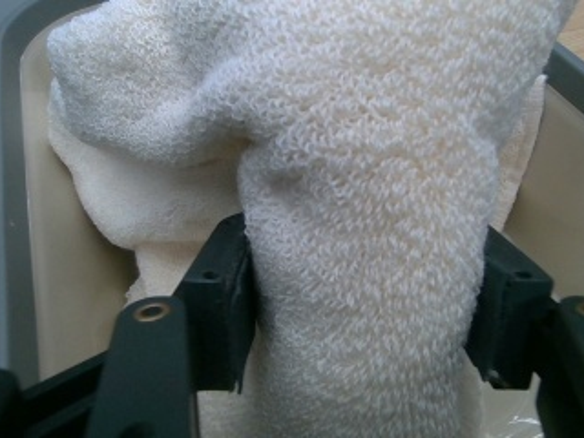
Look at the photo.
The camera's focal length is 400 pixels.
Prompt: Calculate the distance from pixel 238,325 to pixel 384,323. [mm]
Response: 26 mm

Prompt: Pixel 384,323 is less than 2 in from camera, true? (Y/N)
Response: N

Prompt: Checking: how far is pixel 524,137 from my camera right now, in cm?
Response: 15 cm

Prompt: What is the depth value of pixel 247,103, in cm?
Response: 7 cm

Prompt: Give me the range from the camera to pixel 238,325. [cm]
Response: 7 cm

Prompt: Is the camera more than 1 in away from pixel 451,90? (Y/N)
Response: Y

